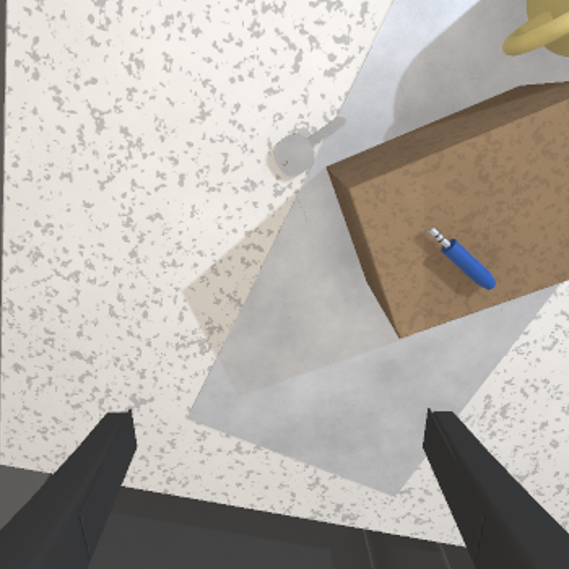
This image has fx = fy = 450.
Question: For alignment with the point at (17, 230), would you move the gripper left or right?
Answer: left

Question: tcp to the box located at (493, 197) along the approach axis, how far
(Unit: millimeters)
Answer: Still 139 millimeters.

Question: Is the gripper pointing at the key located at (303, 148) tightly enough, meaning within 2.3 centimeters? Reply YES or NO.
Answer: NO

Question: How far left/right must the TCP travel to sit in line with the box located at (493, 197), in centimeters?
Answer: For the box located at (493, 197): 11.3 centimeters right.

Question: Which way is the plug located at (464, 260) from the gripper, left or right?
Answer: Right.

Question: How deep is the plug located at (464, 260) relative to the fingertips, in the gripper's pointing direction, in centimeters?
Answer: 13.0 centimeters forward.

